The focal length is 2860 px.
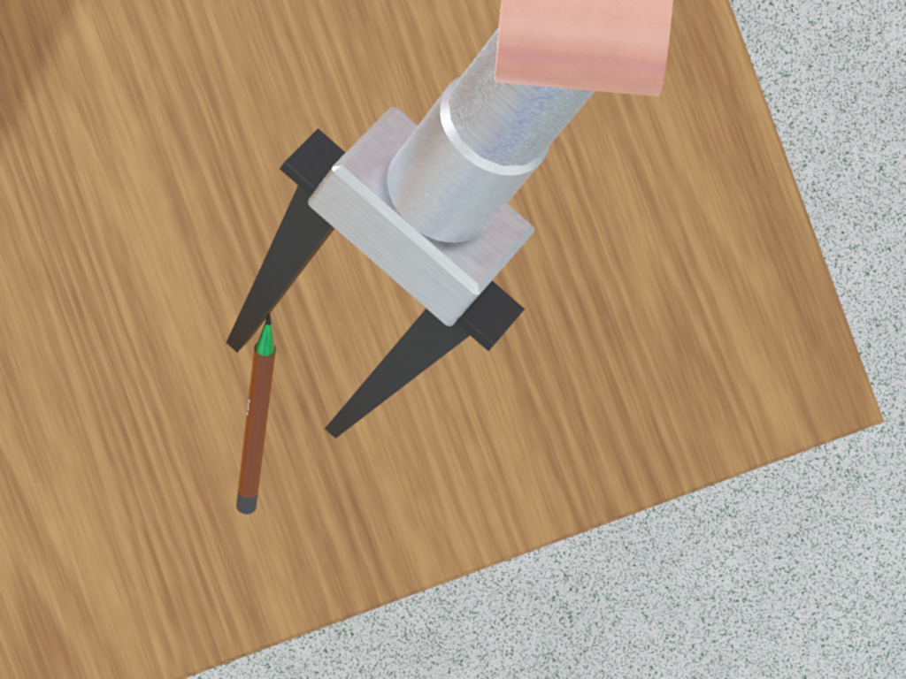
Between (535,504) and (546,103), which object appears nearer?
(546,103)

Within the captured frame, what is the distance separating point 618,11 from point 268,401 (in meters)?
0.329

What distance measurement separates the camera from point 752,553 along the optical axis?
7.161 feet

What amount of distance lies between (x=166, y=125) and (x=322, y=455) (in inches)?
6.78

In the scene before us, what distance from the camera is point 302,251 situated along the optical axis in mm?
1133

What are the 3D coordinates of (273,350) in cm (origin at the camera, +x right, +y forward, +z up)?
(-7.5, 120.0, -0.5)

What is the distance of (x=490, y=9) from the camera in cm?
135.1

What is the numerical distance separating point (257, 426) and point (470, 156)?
0.248 m

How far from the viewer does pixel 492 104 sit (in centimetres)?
100.5

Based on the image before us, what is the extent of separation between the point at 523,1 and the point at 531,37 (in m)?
0.013

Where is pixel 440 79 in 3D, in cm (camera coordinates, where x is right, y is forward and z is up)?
(-0.6, 135.1, 12.3)

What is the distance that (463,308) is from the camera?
42.50 inches

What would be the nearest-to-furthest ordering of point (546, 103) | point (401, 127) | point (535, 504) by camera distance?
point (546, 103) < point (401, 127) < point (535, 504)

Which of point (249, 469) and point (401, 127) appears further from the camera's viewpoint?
point (249, 469)

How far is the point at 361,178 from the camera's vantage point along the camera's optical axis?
1.071 meters

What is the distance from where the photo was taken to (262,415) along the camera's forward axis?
1.228 m

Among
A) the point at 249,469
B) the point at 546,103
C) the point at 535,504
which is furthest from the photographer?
the point at 535,504

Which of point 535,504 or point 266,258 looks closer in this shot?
point 266,258

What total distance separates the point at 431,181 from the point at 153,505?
1.173 ft

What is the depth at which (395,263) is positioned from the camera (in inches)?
42.67

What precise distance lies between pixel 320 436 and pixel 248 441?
0.109 m

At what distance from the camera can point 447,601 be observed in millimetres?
2182

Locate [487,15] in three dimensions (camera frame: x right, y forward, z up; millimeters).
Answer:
(16, 1351, 153)
